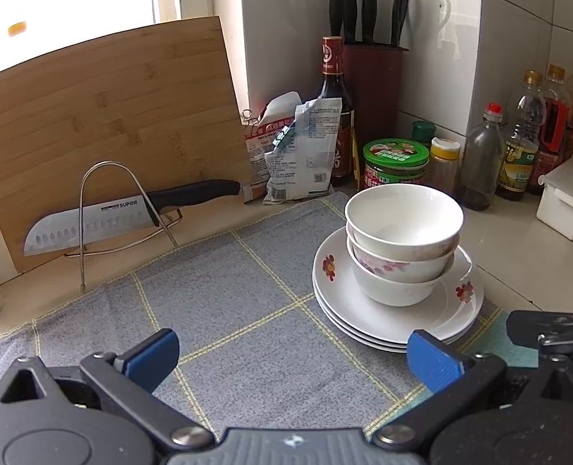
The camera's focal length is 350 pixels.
Point column 303, row 320 and point column 365, row 332: distance? I need it in inches. Roughly is fine. 3
Point column 383, row 43 and point column 50, row 10: distance? I need it in inches. Roughly is fine. 23
Point column 134, row 186 and point column 242, row 303: distance? I need it in inches. Roughly is fine. 8
How far does point column 242, row 303 lie from the point of view of this shot? I need it in inches. Roughly is fine. 15
What distance is point column 303, row 320 from the camera at? I need it in inches. Roughly is fine. 14
Quick sanity check: point column 365, row 332 more than 16 in out from the camera? no
Point column 50, row 10 is how far from the camera? I need it in inches. Roughly is fine. 16
